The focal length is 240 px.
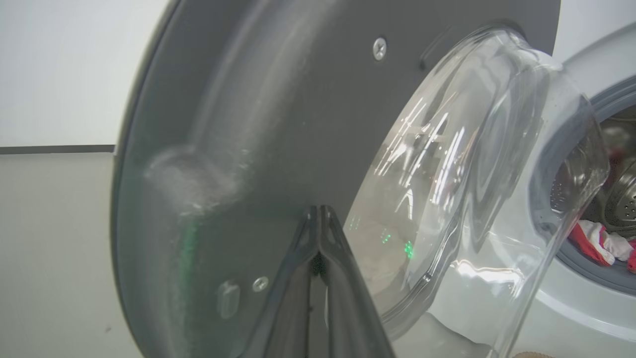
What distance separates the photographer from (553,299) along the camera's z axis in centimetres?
40.5

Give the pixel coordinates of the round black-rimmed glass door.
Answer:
(248, 99)

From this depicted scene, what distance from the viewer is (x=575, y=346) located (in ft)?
1.266

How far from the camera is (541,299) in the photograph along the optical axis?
0.415 meters

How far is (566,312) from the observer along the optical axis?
39.5 centimetres
